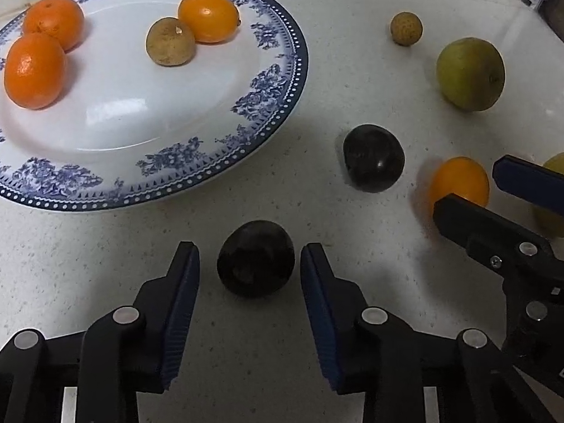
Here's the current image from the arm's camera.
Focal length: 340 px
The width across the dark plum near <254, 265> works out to 2.7 cm.
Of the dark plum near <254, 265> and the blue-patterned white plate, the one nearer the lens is the dark plum.
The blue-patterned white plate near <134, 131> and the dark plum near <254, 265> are 8.9 cm apart.
